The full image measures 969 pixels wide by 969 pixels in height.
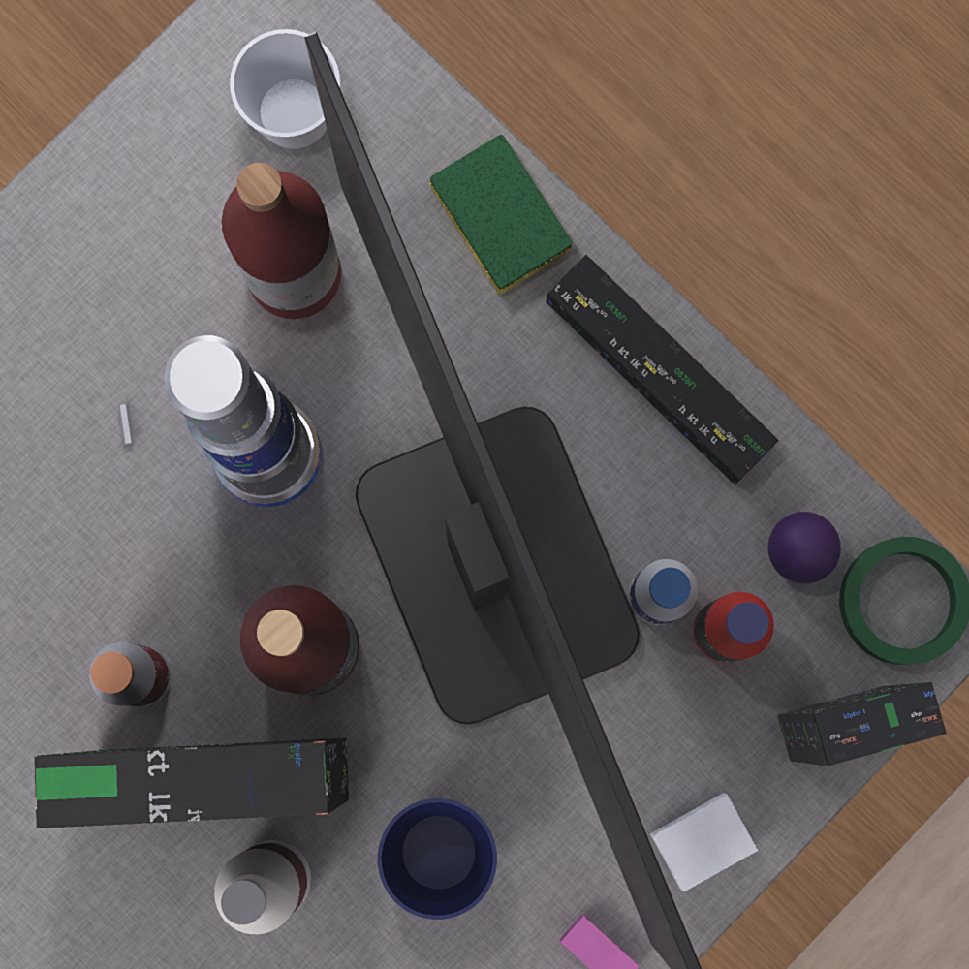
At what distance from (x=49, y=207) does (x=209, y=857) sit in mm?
536

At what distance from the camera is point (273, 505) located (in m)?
1.78

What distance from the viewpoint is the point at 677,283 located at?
9.029ft

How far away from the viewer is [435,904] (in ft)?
5.61

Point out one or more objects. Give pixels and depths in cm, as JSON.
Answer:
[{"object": "monitor", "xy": [493, 549], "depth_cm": 151.0}, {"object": "block", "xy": [595, 947], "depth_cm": 173.7}]

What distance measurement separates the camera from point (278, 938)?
5.767ft

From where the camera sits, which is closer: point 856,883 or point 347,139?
point 347,139

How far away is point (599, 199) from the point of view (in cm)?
276.2

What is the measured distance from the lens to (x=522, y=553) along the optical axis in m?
1.31

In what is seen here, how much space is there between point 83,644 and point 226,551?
13.4cm

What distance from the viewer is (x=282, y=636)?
148.2cm

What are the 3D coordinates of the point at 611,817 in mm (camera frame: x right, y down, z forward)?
(83, 217, 1464)

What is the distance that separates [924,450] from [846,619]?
1008mm

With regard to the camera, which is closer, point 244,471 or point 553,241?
point 244,471

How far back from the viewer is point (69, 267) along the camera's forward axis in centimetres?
181.2

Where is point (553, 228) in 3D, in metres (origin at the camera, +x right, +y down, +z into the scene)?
(0.055, -0.204, 1.791)

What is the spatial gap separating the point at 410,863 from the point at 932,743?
1109mm

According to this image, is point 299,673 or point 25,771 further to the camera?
point 25,771
